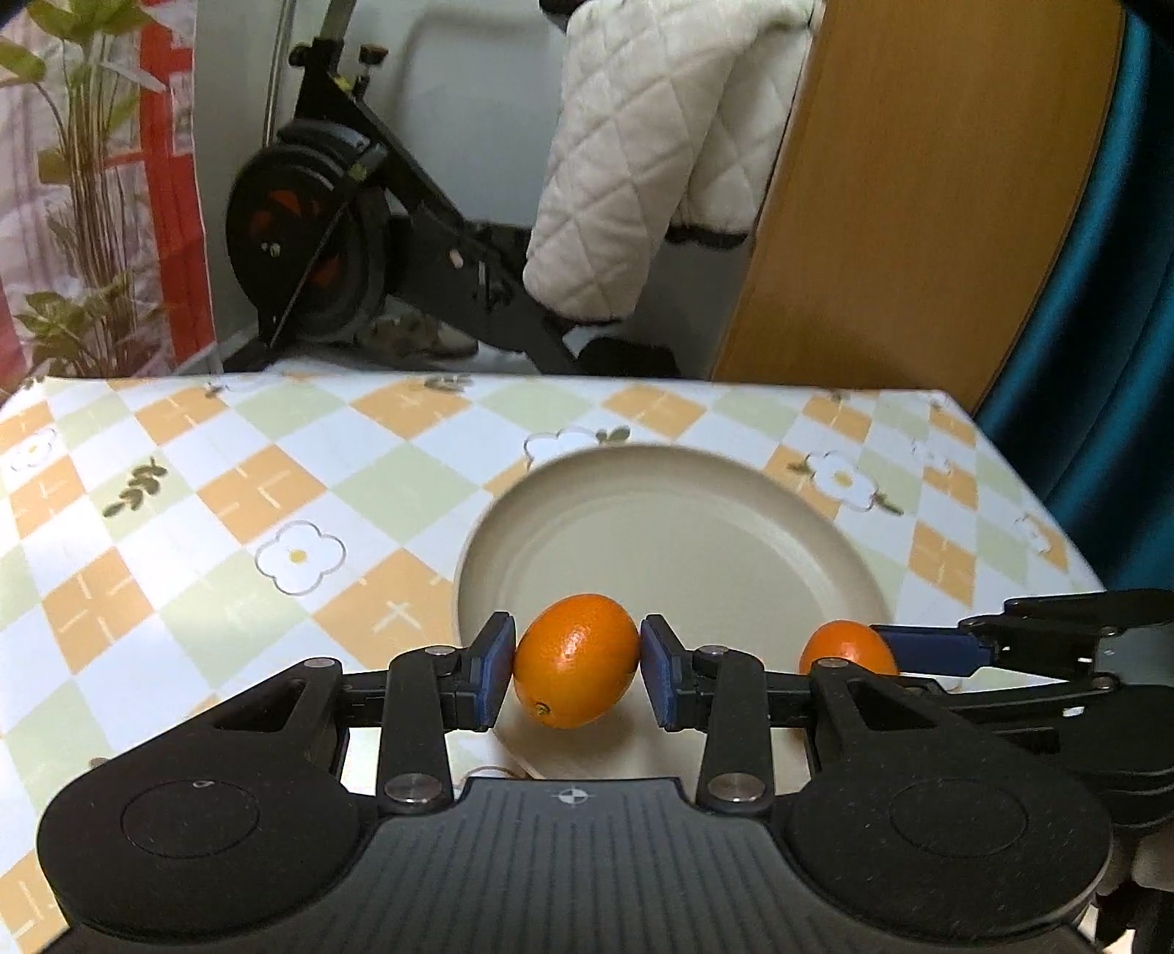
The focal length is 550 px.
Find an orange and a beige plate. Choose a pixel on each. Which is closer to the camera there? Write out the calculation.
Orange: pixel (577, 657), depth: about 14.1 cm
Beige plate: pixel (695, 538), depth: about 26.8 cm
Depths: 14.1 < 26.8
Closer: orange
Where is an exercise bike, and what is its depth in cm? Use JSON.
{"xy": [320, 246], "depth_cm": 92.6}
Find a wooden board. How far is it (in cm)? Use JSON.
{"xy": [935, 160], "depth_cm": 35.7}
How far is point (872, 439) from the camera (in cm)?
38.3
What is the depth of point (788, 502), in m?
0.273
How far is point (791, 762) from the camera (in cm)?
18.1
